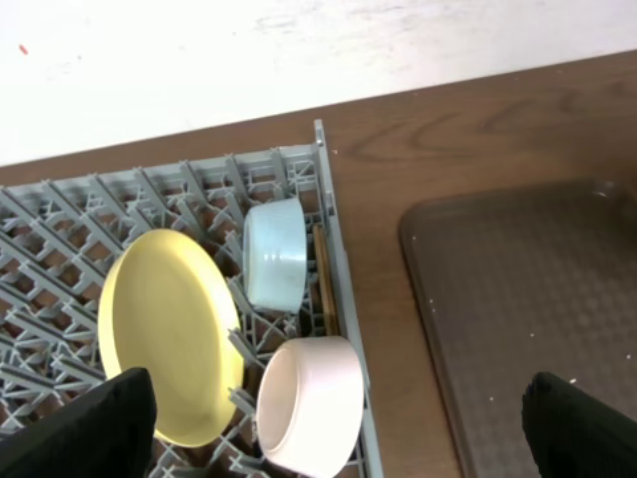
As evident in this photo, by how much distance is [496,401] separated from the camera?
426 millimetres

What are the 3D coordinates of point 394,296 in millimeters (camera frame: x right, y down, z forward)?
(88, 67, 494)

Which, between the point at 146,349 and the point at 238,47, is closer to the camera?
the point at 146,349

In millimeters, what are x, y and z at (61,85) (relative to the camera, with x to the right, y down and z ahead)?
(-329, -197, 566)

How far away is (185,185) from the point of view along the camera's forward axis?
584 millimetres

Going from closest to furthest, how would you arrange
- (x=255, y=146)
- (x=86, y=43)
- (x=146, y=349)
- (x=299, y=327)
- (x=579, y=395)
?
(x=579, y=395) < (x=146, y=349) < (x=299, y=327) < (x=86, y=43) < (x=255, y=146)

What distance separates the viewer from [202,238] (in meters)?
0.537

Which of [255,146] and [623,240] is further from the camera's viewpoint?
[255,146]

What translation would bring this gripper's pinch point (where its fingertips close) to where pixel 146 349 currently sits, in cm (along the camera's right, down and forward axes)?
(-14.1, 5.5, 25.7)

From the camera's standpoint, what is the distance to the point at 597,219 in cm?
51.9

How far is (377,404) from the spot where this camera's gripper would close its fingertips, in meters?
0.372

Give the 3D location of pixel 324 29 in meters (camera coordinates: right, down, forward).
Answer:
(0.008, -0.272, 0.560)

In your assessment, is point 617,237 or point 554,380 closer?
point 554,380

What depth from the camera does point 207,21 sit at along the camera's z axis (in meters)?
0.528

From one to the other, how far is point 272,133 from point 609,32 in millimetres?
536

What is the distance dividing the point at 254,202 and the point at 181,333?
8.27 inches

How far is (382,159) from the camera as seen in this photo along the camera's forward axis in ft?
1.962

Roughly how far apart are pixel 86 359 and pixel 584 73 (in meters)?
0.792

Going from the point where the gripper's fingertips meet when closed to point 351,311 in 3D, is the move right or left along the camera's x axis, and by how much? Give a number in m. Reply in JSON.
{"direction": "right", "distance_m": 0.026}

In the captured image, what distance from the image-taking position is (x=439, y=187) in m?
0.566

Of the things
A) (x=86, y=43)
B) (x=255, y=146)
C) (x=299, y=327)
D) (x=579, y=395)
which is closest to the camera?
(x=579, y=395)

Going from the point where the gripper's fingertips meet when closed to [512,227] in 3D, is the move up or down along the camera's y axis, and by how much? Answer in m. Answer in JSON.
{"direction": "up", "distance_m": 0.048}

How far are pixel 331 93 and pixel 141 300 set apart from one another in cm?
42.3

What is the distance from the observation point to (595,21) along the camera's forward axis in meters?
0.611

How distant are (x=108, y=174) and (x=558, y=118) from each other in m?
0.634

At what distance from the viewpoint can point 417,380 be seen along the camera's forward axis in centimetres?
44.5

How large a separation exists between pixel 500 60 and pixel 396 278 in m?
0.395
